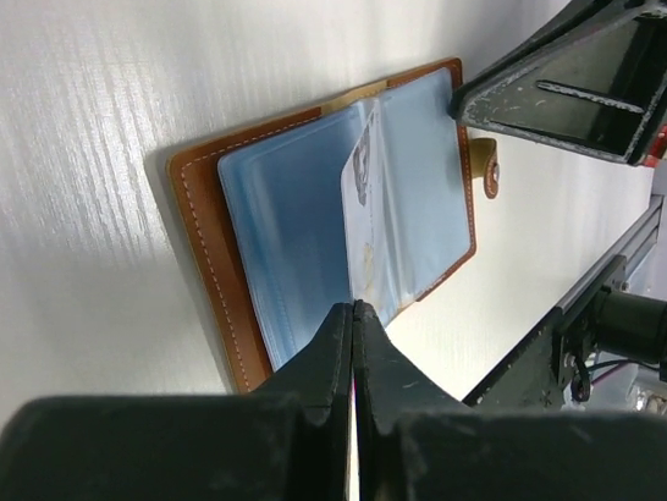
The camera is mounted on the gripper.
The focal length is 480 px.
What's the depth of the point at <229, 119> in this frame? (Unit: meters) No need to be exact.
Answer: approx. 0.14 m
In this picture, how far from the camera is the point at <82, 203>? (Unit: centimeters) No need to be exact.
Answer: approx. 12 cm
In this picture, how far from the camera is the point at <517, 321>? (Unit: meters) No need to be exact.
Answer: approx. 0.35 m
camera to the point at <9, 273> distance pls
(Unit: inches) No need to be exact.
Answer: approx. 4 in
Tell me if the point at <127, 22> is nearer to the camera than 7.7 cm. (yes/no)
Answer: no
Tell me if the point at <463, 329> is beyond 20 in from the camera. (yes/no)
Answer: no
